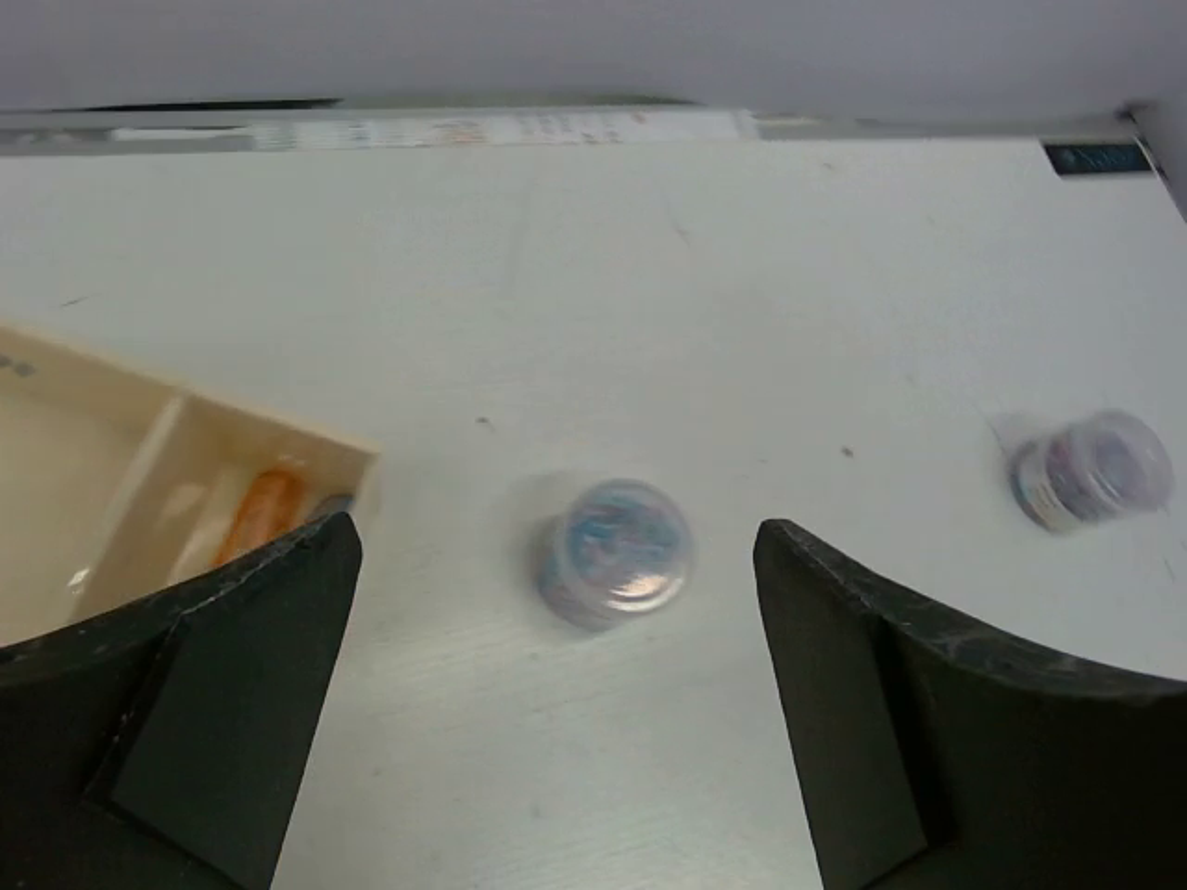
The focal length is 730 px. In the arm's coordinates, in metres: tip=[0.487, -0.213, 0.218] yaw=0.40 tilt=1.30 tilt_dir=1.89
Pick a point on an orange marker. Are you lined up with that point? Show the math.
Orange marker: pixel (269, 505)
Going straight down, the gripper lands at: (448, 655)
Offset right in the image ~ -0.082 m
Offset up in the image ~ 0.056 m
Image right, in the arm's axes = (cos(yaw), sin(yaw)) = (cos(0.40), sin(0.40)) = (0.921, 0.389)
Image up, in the arm's axes = (-sin(yaw), cos(yaw)) = (-0.389, 0.921)
Move = offset right * image right + offset up * image up = -0.082 * (0.921, 0.389) + 0.056 * (-0.389, 0.921) = (-0.097, 0.020) m
New position = tip + move = (0.487, -0.213) + (-0.097, 0.020) = (0.390, -0.193) m
Length of the move = sqrt((-0.097)**2 + 0.020**2) = 0.099 m
Lined up (within 0.02 m)? 0.099 >= 0.02, so no
